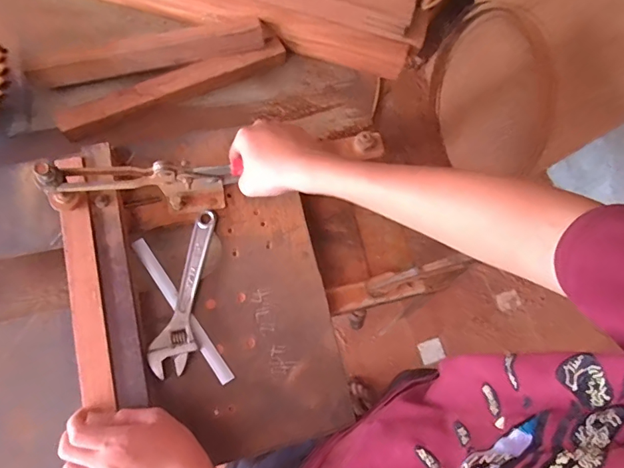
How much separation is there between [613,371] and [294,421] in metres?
0.347

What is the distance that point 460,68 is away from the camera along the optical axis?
1.496 m

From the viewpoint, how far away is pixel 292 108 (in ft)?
2.277

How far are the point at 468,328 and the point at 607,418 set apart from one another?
4.086 ft

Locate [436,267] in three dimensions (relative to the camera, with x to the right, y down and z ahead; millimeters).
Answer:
(155, 42, 571)

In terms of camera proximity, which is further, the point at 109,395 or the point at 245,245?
the point at 245,245

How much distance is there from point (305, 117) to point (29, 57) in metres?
0.419

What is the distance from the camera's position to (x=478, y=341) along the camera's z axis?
143.3 cm

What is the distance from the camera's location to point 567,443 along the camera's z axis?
26.0cm

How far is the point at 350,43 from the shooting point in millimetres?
682

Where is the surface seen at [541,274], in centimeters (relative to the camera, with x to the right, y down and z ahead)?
(17.5, 3.1, 35.1)

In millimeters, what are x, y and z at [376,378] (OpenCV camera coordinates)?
(196, 437, 1392)

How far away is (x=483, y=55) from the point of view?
4.507 ft

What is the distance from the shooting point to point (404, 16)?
2.082 ft

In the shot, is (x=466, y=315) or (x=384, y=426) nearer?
(x=384, y=426)

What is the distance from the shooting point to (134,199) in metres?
0.559

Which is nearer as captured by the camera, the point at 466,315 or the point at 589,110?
the point at 589,110

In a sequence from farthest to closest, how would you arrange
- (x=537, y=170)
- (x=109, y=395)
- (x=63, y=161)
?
(x=537, y=170)
(x=63, y=161)
(x=109, y=395)

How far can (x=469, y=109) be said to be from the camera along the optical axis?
146.8 cm

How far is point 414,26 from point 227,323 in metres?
0.489

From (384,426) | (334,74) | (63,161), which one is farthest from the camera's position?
(334,74)

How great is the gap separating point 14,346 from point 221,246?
0.250 metres

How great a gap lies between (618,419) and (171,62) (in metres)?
0.647
